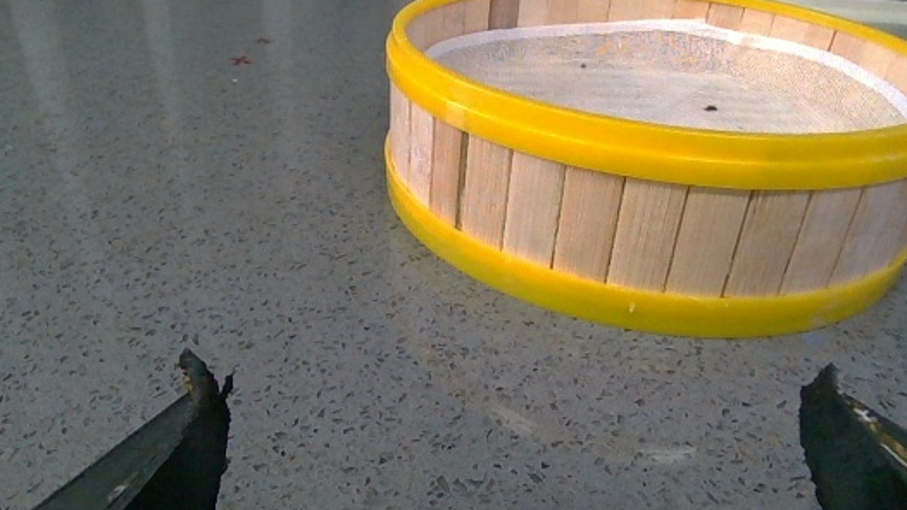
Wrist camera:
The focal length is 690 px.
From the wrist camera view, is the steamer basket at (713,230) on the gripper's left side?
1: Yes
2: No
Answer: 2
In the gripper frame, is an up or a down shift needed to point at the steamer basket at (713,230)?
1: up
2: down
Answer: 2
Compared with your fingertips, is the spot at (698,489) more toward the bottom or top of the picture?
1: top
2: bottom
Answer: 2
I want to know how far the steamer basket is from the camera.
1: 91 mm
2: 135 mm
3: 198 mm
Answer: 3
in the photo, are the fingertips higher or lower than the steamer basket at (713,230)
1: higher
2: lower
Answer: 2
